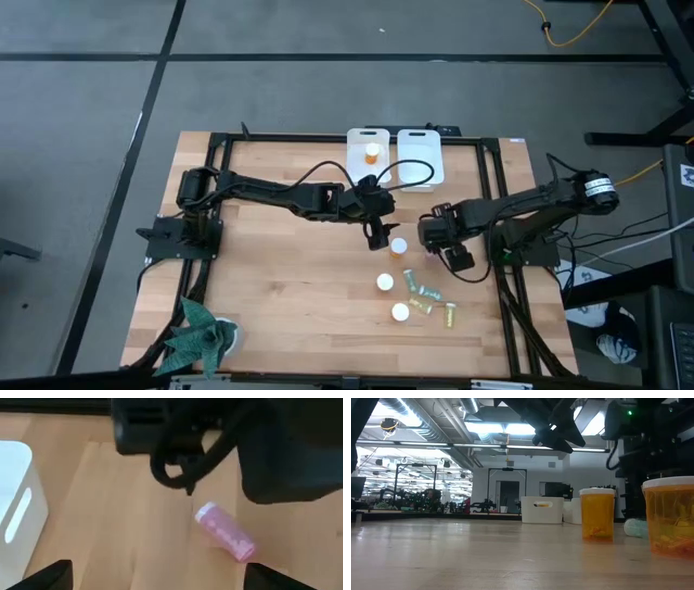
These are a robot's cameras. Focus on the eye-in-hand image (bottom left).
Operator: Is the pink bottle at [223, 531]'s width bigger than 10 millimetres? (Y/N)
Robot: Y
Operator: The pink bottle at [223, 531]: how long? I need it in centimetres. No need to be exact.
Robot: 7 centimetres
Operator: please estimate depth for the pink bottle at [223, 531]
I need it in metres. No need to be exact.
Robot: 0.32 metres
